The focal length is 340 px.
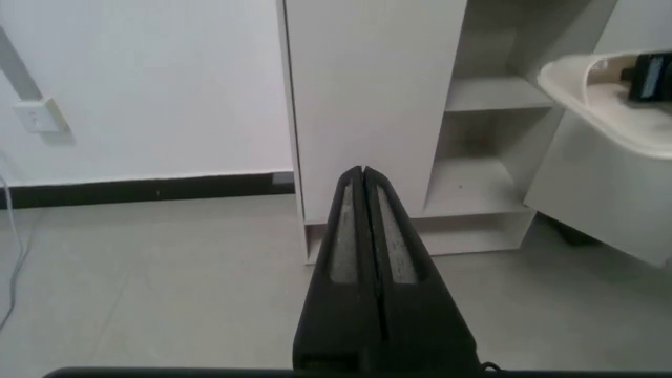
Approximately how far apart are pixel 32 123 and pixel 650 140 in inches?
40.34

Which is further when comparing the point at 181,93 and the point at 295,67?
the point at 181,93

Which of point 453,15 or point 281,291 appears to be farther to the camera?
point 281,291

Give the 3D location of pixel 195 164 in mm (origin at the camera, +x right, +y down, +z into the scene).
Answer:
(-346, -72, 852)

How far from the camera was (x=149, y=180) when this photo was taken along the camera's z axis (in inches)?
33.69

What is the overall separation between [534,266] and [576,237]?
0.15 meters

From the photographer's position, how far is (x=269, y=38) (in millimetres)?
692

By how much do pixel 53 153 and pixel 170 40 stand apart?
417 millimetres

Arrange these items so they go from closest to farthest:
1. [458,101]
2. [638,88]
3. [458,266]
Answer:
[638,88] < [458,101] < [458,266]

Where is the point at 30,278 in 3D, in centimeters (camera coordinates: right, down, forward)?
(-65.8, 18.7, 73.3)

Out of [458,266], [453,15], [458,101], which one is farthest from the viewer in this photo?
[458,266]

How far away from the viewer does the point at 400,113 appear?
537mm

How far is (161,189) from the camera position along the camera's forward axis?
0.87m

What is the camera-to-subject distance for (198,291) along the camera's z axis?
2.339 feet

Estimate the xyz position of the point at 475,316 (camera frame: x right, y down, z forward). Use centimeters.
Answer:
(28.3, 24.8, 68.0)

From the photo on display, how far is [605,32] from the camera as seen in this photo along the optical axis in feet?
1.60

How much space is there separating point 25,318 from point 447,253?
89.0cm

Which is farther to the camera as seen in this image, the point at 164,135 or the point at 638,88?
the point at 164,135

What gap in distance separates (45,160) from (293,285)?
2.188 feet

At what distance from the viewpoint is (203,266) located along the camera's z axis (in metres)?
0.76

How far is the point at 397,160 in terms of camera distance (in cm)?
59.3

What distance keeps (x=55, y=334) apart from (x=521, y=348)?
2.916 feet

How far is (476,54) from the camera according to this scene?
737 mm
